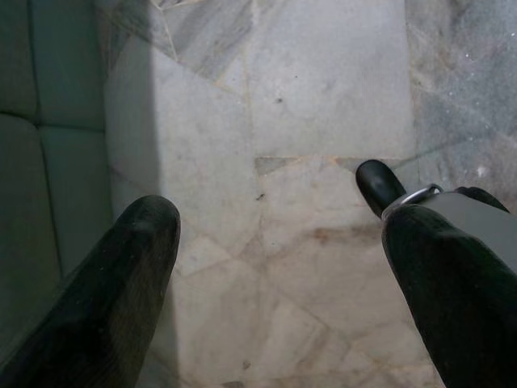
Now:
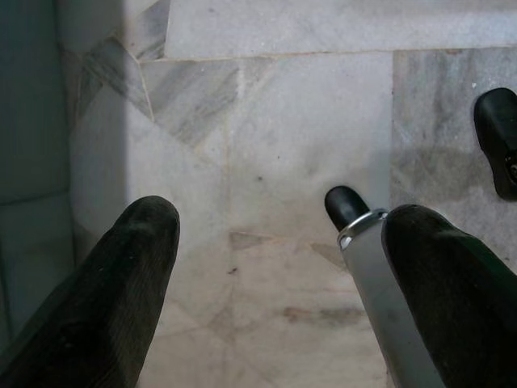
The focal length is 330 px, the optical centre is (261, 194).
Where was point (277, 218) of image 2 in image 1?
[299, 137]
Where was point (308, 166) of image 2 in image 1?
[326, 80]
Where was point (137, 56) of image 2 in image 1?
[160, 4]
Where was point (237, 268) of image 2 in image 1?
[264, 194]
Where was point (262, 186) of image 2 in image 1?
[282, 107]
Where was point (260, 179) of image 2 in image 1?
[280, 100]
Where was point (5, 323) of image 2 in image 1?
[53, 226]
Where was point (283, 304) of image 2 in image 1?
[313, 225]
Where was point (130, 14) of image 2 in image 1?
out of view
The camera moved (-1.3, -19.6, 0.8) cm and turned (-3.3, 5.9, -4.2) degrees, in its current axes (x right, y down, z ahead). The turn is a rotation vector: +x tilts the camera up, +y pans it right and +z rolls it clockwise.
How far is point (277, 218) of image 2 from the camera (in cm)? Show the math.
Same point in image 1: (299, 137)
Lens distortion: small
Without the rotation = (299, 137) rotated by (3.3, -5.9, 4.2) degrees = (270, 119)
Shift in y = 119 - 218 = -99 px
Pixels from centre = 119 - 194 = -75 px
Depth = (focal length * move down - pixels from centre * move ahead) / shift = (330 * (-19.6) - (-75) * 0.8) / (-99) = (-6468 - (-60)) / (-99) = -6408 / (-99) = 64.7 cm
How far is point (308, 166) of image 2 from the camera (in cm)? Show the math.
Same point in image 1: (326, 80)
Lens distortion: small
Without the rotation = (326, 80) rotated by (3.3, -5.9, 4.2) degrees = (301, 64)
Shift in y = 64 - 166 = -102 px
Pixels from centre = 64 - 194 = -130 px
Depth = (focal length * move down - pixels from centre * move ahead) / shift = (330 * (-19.6) - (-130) * 0.8) / (-102) = (-6468 - (-104)) / (-102) = -6364 / (-102) = 62.4 cm
